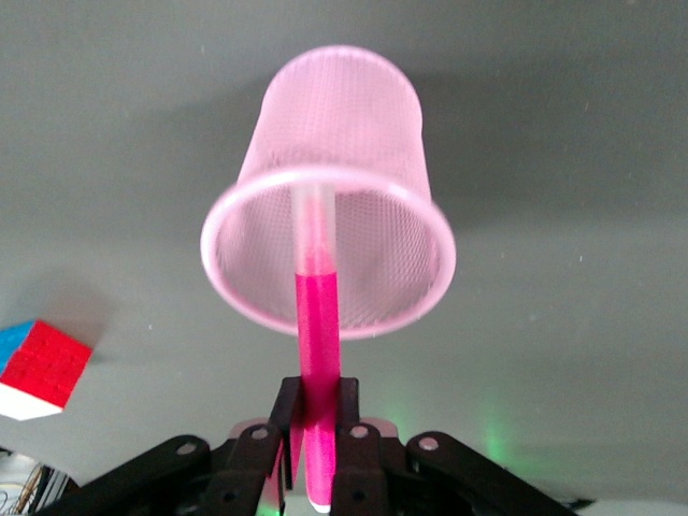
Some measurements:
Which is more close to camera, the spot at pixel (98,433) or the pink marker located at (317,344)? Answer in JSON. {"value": "pink marker located at (317,344)"}
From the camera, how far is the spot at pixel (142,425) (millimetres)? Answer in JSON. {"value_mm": 547}
